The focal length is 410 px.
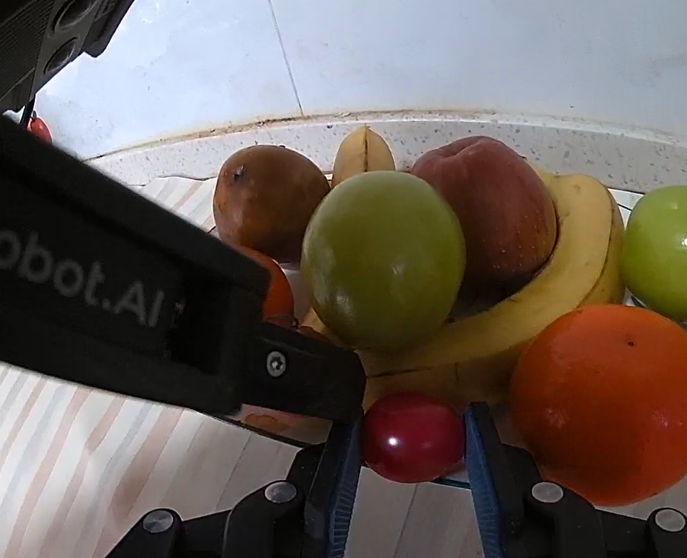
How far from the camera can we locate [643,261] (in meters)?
0.116

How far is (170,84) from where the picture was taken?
1.049 ft

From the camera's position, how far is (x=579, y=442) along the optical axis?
0.079m

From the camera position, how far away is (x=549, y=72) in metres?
0.205

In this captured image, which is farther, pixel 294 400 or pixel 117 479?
pixel 117 479

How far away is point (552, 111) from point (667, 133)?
0.078m

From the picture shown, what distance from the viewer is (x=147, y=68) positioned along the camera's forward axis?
1.029 feet

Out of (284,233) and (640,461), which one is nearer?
(640,461)

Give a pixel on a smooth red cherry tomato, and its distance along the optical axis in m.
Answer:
(412, 436), 0.104 m

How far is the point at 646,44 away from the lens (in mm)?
161

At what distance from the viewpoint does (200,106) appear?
328 mm

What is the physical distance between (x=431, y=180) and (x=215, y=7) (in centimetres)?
23.5

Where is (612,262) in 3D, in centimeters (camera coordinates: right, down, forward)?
(9.9, -0.8, 13.1)

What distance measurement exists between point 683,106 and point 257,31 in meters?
0.288

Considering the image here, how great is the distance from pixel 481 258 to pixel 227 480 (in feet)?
0.446

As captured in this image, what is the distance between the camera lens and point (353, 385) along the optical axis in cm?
10.2

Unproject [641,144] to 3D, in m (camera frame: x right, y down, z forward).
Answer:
(0.176, -0.087, 0.196)

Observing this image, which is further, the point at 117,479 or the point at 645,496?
the point at 117,479
